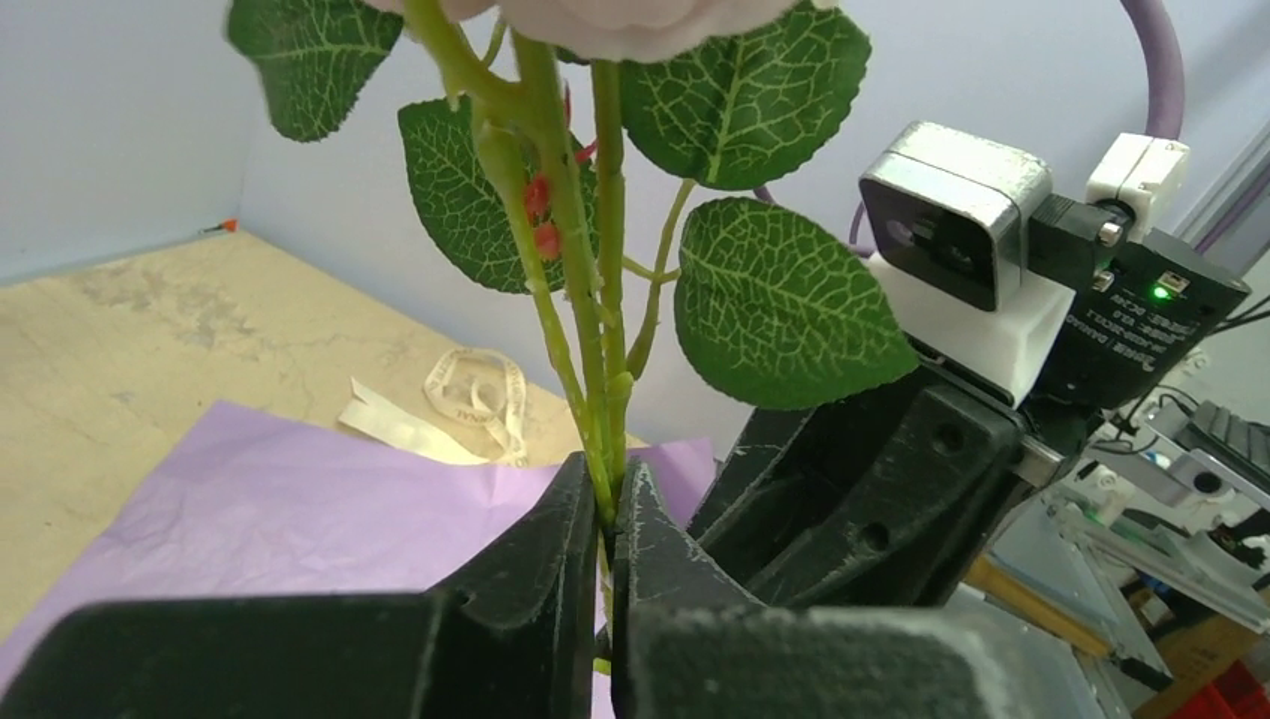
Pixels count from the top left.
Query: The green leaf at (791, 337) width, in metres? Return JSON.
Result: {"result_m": 0.032}
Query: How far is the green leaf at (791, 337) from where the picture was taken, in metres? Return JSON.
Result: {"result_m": 0.102}
